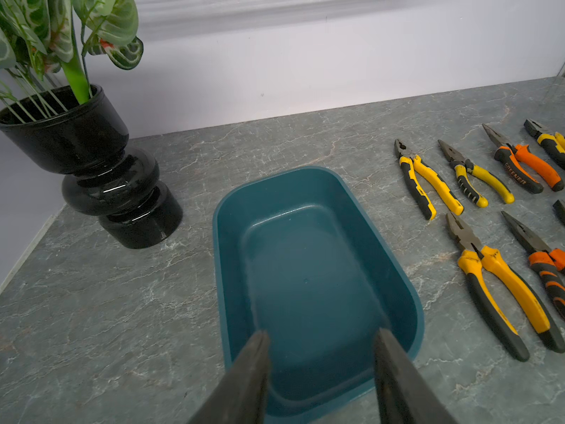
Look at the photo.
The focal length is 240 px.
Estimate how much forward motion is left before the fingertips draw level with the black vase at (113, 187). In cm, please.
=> 20.1 centimetres or so.
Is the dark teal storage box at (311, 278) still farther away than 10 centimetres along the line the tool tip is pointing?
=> Yes.
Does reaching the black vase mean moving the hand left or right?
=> Hmm, left.
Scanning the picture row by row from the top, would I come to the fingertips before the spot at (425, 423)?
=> Yes.
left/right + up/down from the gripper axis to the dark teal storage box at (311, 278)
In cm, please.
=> Move the gripper 0.5 centimetres left and 11.5 centimetres down.
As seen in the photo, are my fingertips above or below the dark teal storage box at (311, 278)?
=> The fingertips appear below the dark teal storage box at (311, 278) in the photo.
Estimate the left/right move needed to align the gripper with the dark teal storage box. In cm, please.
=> 0.5 centimetres left, roughly.
